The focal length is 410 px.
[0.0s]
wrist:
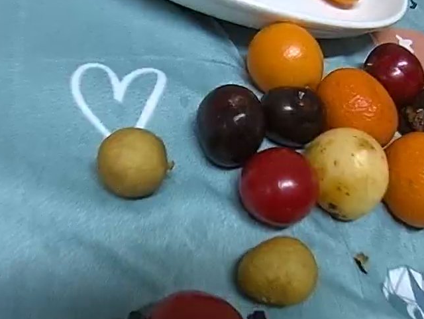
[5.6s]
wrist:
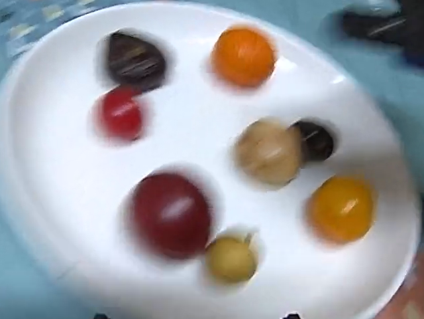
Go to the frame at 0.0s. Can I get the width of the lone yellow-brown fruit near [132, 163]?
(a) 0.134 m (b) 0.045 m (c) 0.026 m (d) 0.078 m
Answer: (c)
